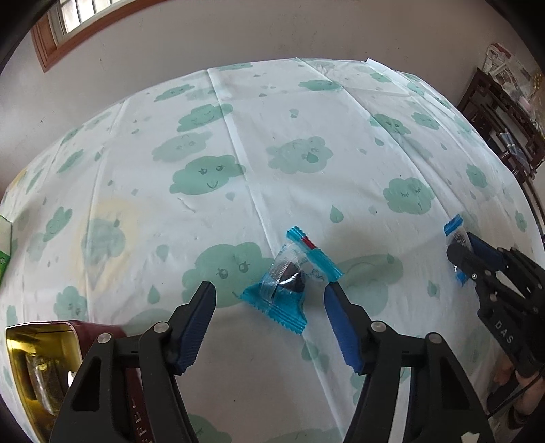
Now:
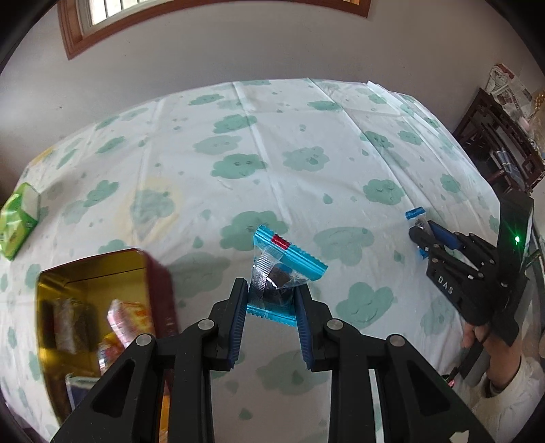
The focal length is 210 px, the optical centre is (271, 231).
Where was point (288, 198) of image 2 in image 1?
[277, 218]
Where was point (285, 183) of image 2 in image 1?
[272, 194]
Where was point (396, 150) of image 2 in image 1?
[414, 136]
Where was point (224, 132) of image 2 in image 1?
[191, 129]
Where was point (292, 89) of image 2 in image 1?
[278, 70]
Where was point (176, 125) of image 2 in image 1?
[135, 128]
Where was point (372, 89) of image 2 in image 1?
[372, 67]
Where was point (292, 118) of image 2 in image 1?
[279, 102]
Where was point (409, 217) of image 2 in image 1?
[447, 232]
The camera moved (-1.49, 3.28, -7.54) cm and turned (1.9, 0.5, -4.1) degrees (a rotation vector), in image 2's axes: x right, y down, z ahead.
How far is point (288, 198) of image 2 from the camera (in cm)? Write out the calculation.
Match in image 1: (277, 218)
Lens distortion: small
With the camera's turn undone = (277, 218) rotated by (-1.9, -0.5, 4.1) degrees = (276, 225)
Parallax in y = 225 − 198 = 27 px
Pixels from centre = 225 − 231 = -6 px
Depth = (focal length × move down − pixels from centre × move ahead) ÷ parallax = (210 × 3.28 − (-6) × (-7.54)) ÷ 27 = (688.8 − 45.24) ÷ 27 = 643.56 ÷ 27 = 23.8 cm
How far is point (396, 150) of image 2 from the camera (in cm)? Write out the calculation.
Match in image 1: (414, 136)
Lens distortion: too large to triangulate
Estimated depth ≈ 29.5 cm
